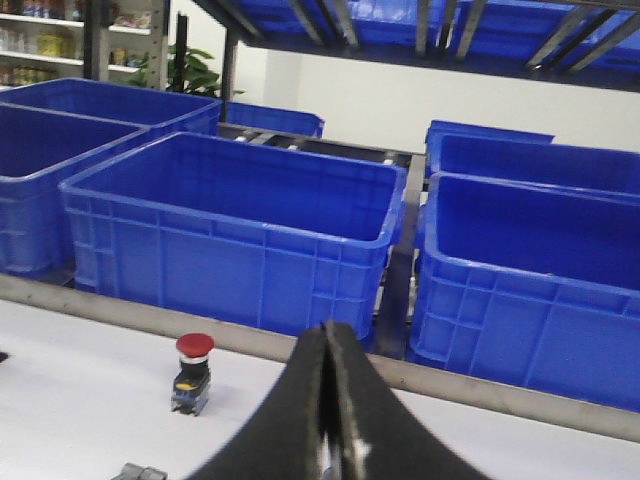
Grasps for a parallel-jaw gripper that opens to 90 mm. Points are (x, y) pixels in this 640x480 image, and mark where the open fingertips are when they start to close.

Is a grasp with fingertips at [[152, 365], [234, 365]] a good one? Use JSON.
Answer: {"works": true}

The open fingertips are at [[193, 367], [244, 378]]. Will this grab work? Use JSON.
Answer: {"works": false, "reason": "finger_hits_object"}

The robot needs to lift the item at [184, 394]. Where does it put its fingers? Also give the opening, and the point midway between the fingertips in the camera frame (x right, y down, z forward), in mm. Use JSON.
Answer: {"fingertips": [[164, 369], [222, 367]], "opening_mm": 58, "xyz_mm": [-129, 146, 516]}

